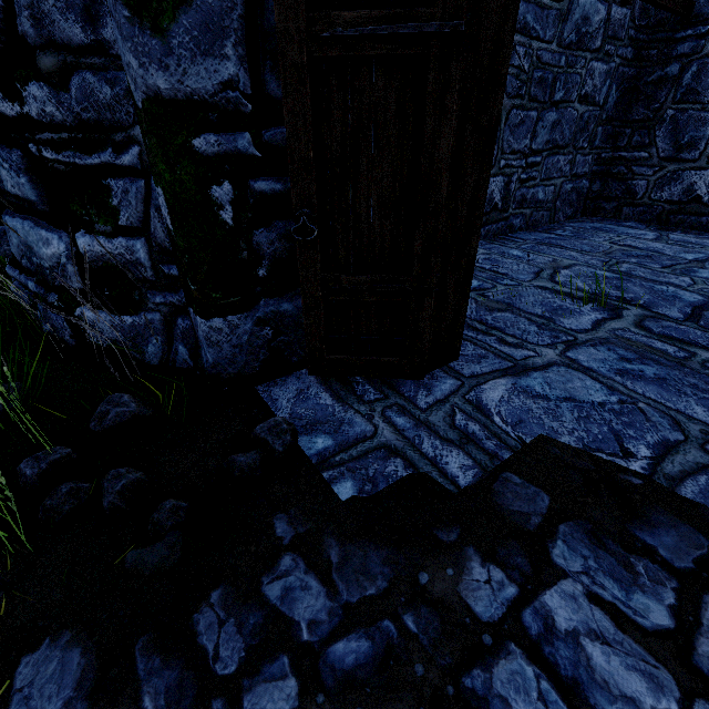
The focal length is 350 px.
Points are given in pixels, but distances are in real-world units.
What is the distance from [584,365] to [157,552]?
9.46 feet

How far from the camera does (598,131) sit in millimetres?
6340

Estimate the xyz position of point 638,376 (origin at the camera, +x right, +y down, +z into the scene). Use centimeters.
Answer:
(202, 15, 252)

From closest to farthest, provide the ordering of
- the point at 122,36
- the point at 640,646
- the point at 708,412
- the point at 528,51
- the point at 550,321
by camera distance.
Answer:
the point at 640,646 → the point at 122,36 → the point at 708,412 → the point at 550,321 → the point at 528,51

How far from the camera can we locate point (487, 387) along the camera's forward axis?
2.42 metres

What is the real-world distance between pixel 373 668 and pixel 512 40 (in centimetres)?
272

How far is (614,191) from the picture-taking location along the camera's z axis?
273 inches

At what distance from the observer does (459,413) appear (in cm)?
219

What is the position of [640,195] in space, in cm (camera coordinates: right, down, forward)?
(538, -299, 666)

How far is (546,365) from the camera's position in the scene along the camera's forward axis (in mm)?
2646

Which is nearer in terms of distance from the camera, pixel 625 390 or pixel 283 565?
pixel 283 565

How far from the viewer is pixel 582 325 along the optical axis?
10.5ft

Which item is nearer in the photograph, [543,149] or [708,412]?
[708,412]

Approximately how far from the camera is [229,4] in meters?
1.52

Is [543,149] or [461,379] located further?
[543,149]

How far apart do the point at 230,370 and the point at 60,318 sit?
159 cm

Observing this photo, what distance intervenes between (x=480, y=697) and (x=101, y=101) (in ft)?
10.6

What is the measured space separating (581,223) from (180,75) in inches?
293

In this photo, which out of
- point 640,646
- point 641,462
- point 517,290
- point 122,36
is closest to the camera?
point 640,646

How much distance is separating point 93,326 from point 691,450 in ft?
12.7

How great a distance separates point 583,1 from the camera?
482cm

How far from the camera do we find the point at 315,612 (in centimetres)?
128

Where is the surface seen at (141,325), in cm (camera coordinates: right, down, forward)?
(-154, -21, 256)
